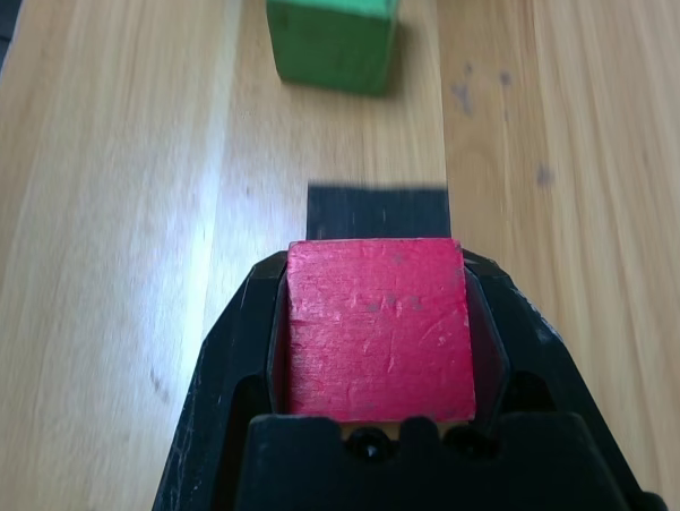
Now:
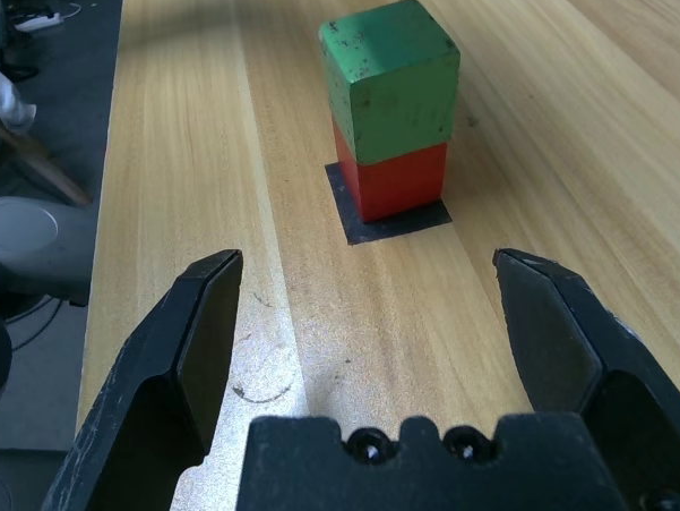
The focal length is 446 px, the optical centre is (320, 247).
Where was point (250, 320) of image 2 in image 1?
[131, 416]
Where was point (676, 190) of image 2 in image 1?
out of view
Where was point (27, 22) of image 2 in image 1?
out of view
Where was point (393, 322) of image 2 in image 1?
hidden
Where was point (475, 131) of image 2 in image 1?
[543, 191]
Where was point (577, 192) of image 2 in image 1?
[649, 349]
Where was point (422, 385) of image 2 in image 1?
out of view
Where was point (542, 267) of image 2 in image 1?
on the gripper
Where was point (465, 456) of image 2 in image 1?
on the gripper
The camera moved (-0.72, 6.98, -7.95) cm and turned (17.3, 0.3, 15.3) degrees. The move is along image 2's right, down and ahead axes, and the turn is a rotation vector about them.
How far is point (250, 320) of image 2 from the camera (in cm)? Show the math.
Same point in image 1: (131, 416)
Lens distortion: small
With the camera's turn undone = (131, 416) rotated by (-17.3, -0.3, -15.3) degrees = (171, 654)
Shift in y = 654 − 320 = 334 px
Pixels from centre = 654 − 247 = 407 px
Depth = (focal length × move down − pixels from centre × move ahead) / shift = (446 × 6.98 − 407 × (-7.95)) / 334 = (3113.08 − (-3235.65)) / 334 = 6348.73 / 334 = 19.0 cm
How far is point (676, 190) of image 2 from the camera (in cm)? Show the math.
Same point in image 1: out of view, so can't triangulate
Depth by eye ≈ 20.1 cm
